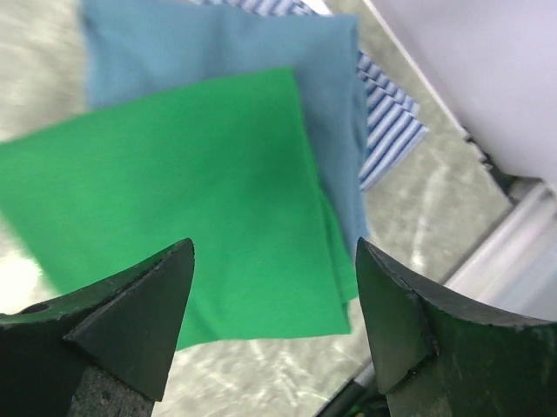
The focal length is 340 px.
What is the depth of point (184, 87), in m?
0.190
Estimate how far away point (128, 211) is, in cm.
19.1
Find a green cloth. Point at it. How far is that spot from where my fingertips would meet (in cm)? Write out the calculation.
Where the fingertips would meet: pixel (273, 249), depth ~ 14.9 cm
Green cloth: pixel (207, 162), depth ~ 19.3 cm
Forward = object depth - fingertip depth = 19.3 - 14.9 = 4.4 cm
Right of the fingertips ~ -3.9 cm
Down from the fingertips ~ -4.3 cm
Straight-line distance = sqrt(forward**2 + right**2 + down**2) = sqrt(4.4**2 + (-3.9)**2 + (-4.3)**2) = 7.3 cm
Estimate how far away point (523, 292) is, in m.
0.358
